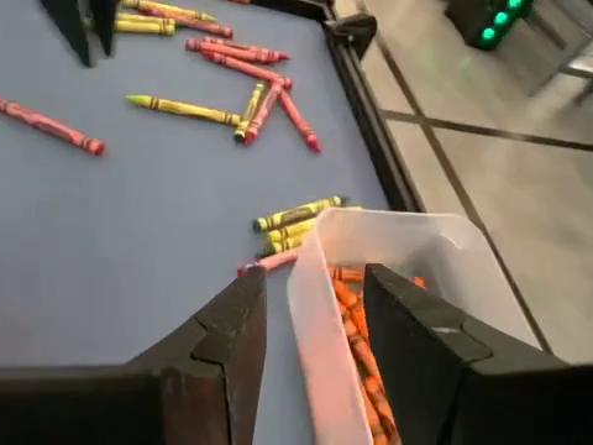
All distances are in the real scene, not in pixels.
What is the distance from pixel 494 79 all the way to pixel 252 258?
117.46 inches

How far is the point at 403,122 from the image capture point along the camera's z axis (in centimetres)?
201.9

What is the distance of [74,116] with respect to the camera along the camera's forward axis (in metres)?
0.282

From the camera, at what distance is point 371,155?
0.385m

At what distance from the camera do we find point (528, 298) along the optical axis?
5.283ft

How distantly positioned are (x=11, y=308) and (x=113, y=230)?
2.72 inches

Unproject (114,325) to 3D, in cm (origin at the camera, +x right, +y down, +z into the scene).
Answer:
(-10.1, 5.7, 21.5)

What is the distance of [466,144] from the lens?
6.964 ft

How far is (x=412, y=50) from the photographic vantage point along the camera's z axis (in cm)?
254.7

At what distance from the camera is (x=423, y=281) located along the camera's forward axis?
0.309 metres

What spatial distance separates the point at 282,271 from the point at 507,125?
2.557 meters

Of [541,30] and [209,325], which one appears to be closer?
[209,325]

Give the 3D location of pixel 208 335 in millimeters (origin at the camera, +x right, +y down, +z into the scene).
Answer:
(-15, 19, 67)

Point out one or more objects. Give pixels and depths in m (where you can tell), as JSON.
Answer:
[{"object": "clear tray", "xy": [424, 267]}, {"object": "single red crayon", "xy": [42, 124], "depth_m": 0.261}]

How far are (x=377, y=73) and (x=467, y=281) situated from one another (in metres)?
2.139

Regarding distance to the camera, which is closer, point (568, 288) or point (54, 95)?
point (54, 95)

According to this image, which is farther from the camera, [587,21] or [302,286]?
[587,21]

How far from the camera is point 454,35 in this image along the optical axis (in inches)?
115.94
